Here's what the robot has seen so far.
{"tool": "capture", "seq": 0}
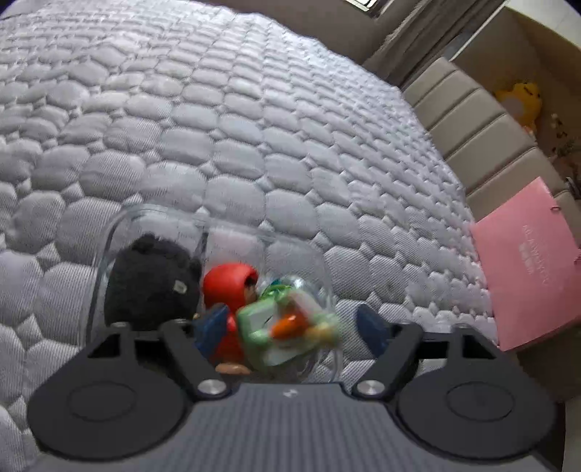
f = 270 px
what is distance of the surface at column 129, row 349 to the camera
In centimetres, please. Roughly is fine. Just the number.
7
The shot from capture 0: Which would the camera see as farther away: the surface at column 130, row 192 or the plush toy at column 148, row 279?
surface at column 130, row 192
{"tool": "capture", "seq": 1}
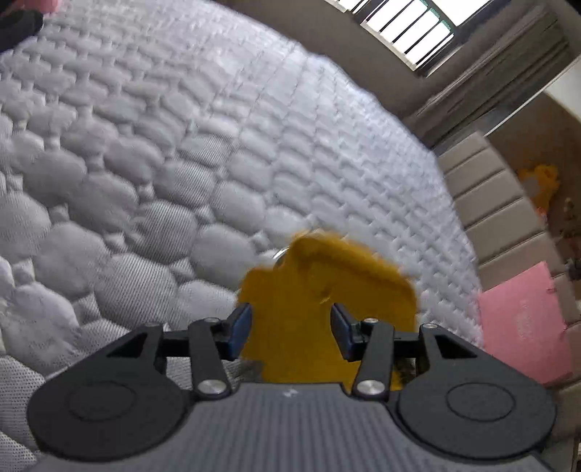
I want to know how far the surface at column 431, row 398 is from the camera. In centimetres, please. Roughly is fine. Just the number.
5
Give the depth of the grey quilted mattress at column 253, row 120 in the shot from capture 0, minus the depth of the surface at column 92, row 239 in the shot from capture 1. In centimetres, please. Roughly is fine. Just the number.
19
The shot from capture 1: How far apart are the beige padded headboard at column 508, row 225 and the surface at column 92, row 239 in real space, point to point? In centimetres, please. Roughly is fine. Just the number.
117
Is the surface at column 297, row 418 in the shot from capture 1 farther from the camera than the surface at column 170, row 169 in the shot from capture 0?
No
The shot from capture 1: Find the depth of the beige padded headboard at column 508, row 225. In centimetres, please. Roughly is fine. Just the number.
78
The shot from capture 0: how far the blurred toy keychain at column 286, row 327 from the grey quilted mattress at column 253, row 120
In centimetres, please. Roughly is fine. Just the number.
34
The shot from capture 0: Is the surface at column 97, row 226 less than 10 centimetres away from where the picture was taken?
No
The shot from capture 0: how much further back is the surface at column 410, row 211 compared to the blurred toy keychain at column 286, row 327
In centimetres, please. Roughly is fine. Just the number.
31
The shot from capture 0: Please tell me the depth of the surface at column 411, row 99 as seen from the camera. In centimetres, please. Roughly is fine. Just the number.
105
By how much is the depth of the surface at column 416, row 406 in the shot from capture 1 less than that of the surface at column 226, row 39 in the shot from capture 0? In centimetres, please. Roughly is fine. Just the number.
49
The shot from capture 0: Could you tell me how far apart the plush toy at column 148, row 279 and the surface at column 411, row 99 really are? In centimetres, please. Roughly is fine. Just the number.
133
